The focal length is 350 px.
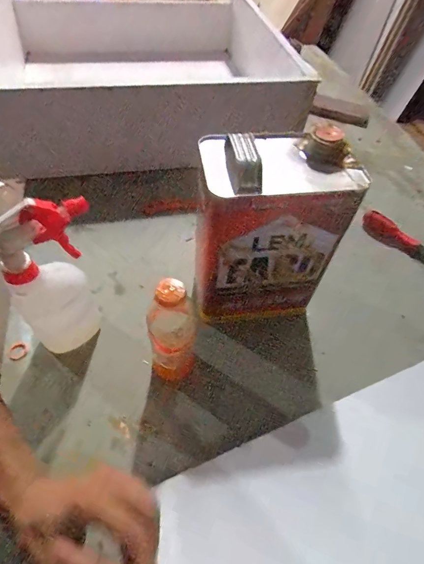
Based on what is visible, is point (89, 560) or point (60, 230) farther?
point (60, 230)

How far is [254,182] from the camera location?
1.115 feet

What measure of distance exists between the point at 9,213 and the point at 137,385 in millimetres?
265

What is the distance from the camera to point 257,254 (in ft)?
1.348

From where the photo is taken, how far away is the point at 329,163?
38.7 centimetres

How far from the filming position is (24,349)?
476mm

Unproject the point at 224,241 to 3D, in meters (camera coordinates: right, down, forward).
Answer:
(0.014, -0.046, 0.391)

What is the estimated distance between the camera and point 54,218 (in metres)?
0.328

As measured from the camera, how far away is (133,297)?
21.52 inches

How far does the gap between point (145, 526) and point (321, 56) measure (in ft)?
4.683

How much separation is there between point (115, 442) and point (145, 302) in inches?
8.13

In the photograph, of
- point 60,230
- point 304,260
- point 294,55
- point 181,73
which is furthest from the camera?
point 181,73

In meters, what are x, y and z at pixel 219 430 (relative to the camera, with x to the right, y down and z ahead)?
(0.009, 0.188, 0.438)

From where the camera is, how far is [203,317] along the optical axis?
0.490m

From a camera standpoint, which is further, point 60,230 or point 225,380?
point 225,380

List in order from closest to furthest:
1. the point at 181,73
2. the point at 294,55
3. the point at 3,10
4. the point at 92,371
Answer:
the point at 92,371 → the point at 294,55 → the point at 3,10 → the point at 181,73

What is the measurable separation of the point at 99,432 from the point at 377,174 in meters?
0.771

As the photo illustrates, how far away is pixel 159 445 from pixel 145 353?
0.393 ft

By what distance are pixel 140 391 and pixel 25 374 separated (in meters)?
0.155

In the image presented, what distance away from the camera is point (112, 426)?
42.6 centimetres

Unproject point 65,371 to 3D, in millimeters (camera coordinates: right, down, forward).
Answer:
(-199, 122, 468)

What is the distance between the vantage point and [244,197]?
0.333 metres

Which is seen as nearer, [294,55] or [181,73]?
[294,55]
